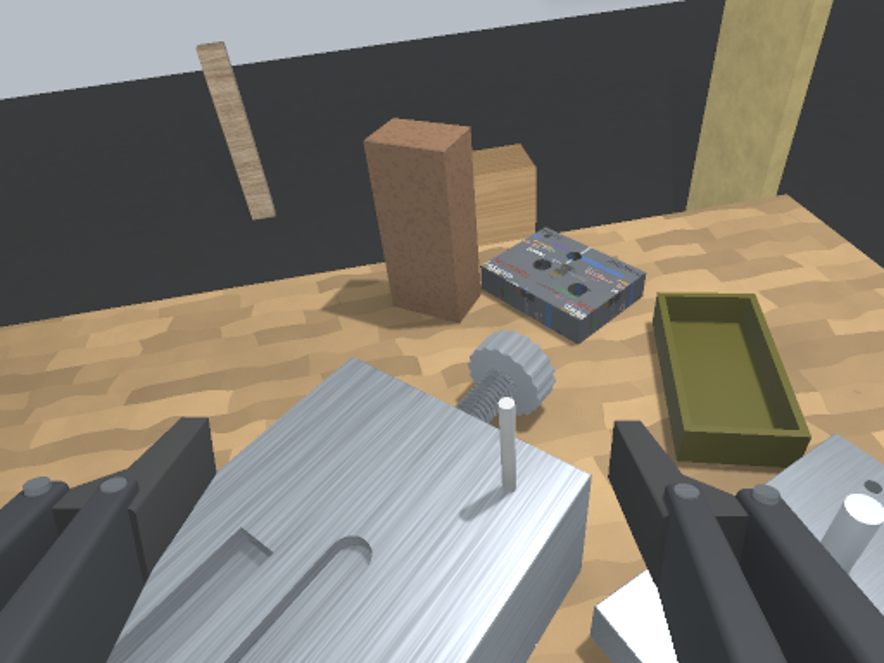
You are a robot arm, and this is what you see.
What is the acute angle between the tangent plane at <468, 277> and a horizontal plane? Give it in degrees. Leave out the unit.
90

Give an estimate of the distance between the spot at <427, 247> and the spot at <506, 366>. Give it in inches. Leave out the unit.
4.1

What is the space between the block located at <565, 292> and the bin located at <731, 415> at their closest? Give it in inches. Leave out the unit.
0.8

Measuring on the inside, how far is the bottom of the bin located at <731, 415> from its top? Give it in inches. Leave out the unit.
0.8

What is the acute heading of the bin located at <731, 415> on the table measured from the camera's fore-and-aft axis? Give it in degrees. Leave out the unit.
13

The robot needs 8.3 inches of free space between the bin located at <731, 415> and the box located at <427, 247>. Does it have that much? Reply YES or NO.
NO

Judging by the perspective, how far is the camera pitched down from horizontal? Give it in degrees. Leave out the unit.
40

